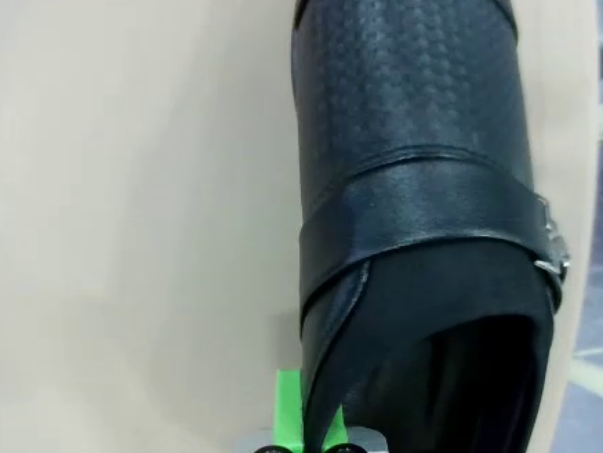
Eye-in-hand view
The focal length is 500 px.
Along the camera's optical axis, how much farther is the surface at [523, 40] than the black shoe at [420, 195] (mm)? 83
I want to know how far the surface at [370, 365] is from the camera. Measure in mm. 105
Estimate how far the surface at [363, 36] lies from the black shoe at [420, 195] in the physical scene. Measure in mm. 50
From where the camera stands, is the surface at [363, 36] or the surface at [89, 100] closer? surface at [363, 36]
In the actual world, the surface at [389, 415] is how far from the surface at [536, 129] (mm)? 136
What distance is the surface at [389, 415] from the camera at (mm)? 149
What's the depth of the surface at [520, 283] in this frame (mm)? 103
